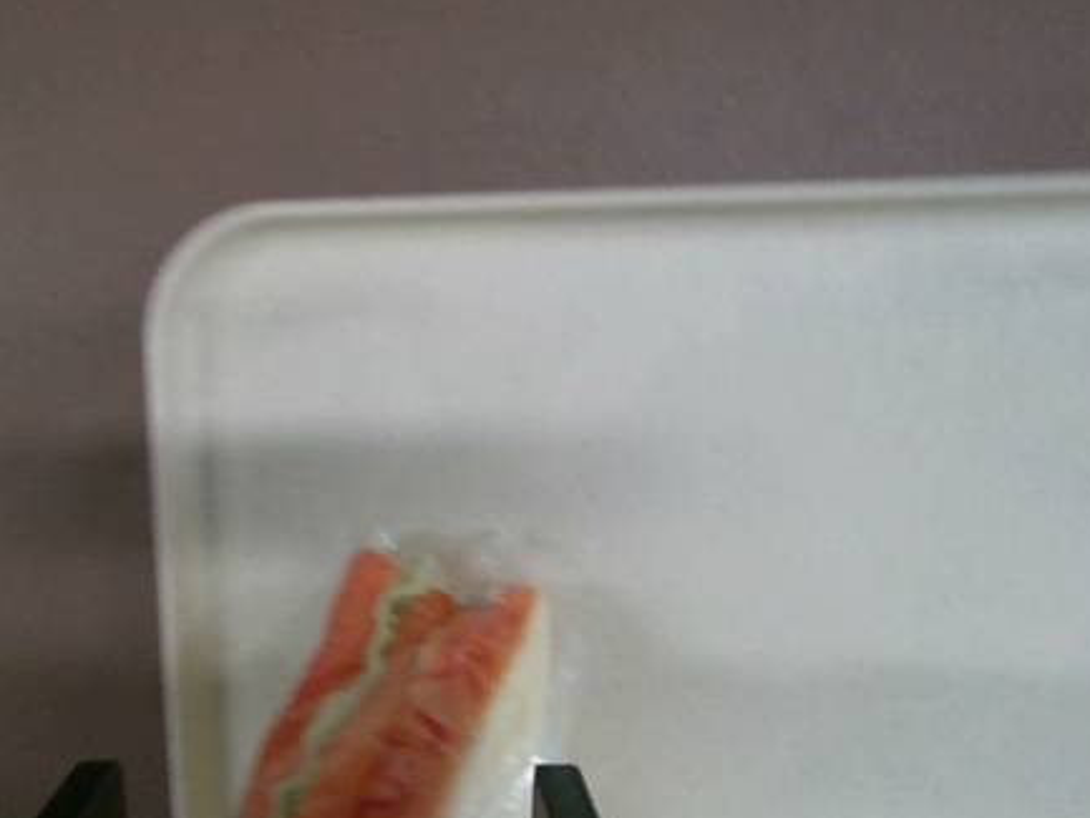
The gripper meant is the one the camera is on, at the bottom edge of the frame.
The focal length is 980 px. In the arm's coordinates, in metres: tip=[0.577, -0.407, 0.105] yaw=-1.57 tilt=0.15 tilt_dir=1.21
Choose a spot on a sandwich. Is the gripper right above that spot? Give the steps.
Sandwich: pixel (396, 814)
Where the gripper would land: (368, 729)
Gap right in the image ≈ 0.007 m
Gap up in the image ≈ -0.011 m
Image right, in the arm's axes = (cos(yaw), sin(yaw)) = (cos(-1.57), sin(-1.57)) = (0.001, -1.000)
Image up, in the arm's axes = (-sin(yaw), cos(yaw)) = (1.000, 0.001)
Move = gap right × image right + gap up × image up = 0.007 × (0.001, -1.000) + (-0.011) × (1.000, 0.001) = (-0.011, -0.007) m
Goal = tip + move = (0.577, -0.407) + (-0.011, -0.007) = (0.566, -0.414) m
Length of the move = √((-0.011)² + (-0.007)²) = 0.013 m
Lined up (within 0.02 m)? 0.013 < 0.02, so yes
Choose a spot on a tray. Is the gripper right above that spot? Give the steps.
Tray: pixel (806, 449)
Where the gripper would land: (368, 729)
Gap right in the image ≈ 0.099 m
Gap up in the image ≈ 0.051 m
Image right, in the arm's axes = (cos(yaw), sin(yaw)) = (cos(-1.57), sin(-1.57)) = (0.001, -1.000)
Image up, in the arm's axes = (-sin(yaw), cos(yaw)) = (1.000, 0.001)
Move = gap right × image right + gap up × image up = 0.099 × (0.001, -1.000) + 0.051 × (1.000, 0.001) = (0.051, -0.099) m
Goal = tip + move = (0.577, -0.407) + (0.051, -0.099) = (0.628, -0.506) m
Length of the move = √(0.051² + (-0.099)²) = 0.111 m
Lined up (within 0.02 m)? 0.111 ≥ 0.02, so no
